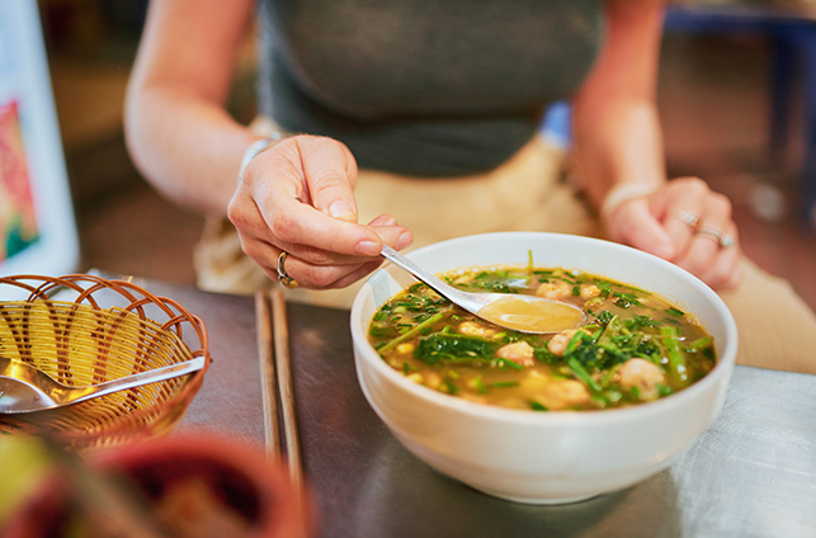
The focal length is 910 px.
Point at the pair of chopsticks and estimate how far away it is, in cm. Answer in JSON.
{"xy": [278, 382], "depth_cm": 48.6}
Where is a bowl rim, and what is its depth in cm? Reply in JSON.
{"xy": [552, 415], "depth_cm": 35.4}
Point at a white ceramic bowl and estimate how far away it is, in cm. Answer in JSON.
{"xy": [557, 434], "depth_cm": 35.3}
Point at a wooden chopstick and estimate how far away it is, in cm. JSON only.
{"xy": [286, 387], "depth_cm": 47.5}
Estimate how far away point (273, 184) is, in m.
0.480
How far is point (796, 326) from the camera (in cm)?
63.3
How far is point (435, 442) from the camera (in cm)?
37.4
